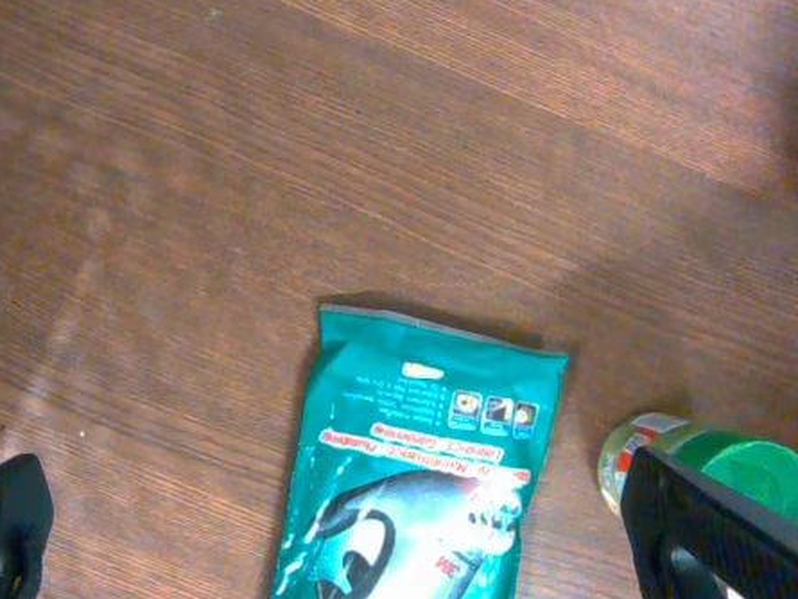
- After a quarter turn clockwise, is the green packet at (x=433, y=397) below or above the green-lidded jar?
- Above
- Which side of the gripper, from the camera's view, would a correct description put the green-lidded jar on, left or right?
- Right
